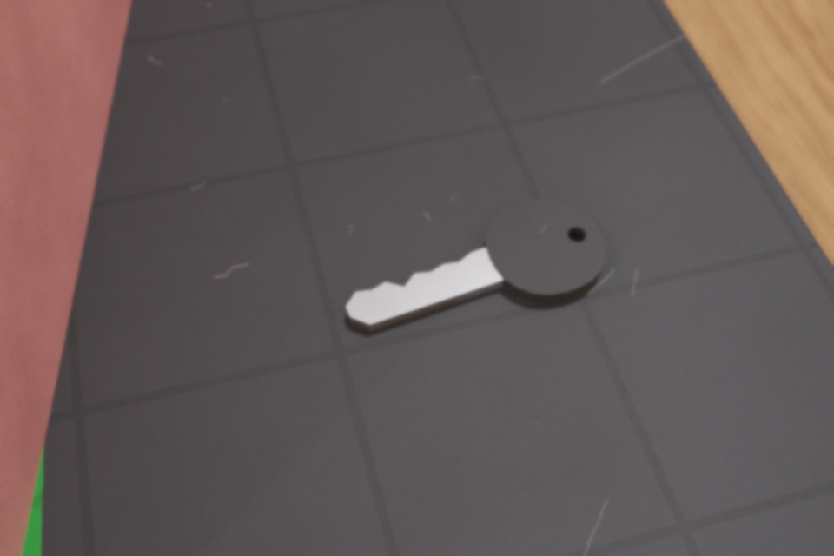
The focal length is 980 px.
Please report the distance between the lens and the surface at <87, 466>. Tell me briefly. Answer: Estimated at 7.0in.
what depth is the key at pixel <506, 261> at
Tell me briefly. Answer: The depth is 7.9in.
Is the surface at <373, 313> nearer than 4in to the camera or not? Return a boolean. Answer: false
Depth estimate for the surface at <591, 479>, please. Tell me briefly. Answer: About 7.0in.
